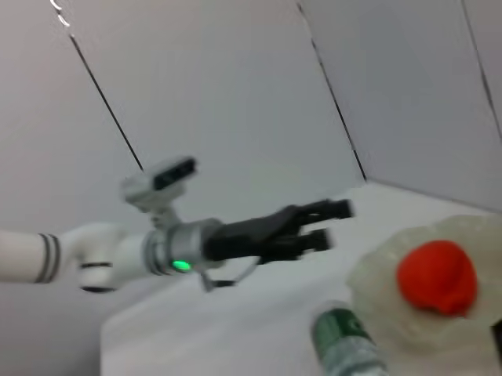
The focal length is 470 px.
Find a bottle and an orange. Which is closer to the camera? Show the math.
Bottle: at (345, 348), depth ≈ 44.4 cm
Orange: at (437, 276), depth ≈ 51.0 cm
Comparison: 44.4 < 51.0
Closer to the camera: bottle
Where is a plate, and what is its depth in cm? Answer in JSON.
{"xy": [384, 270], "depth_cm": 58.5}
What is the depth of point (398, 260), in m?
0.593
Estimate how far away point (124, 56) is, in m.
0.798
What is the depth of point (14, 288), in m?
0.805
